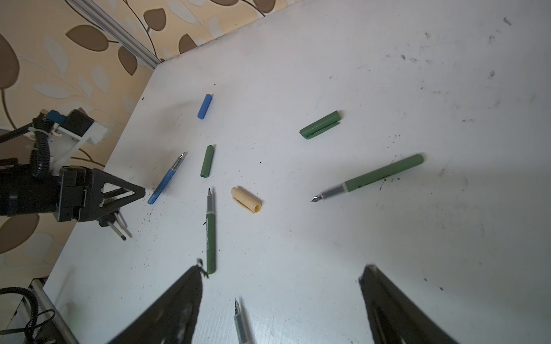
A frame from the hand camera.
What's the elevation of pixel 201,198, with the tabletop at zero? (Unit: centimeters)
0.0 centimetres
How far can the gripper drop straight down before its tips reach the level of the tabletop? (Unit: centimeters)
13.1 centimetres
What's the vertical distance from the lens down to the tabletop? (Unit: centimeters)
22.5 centimetres
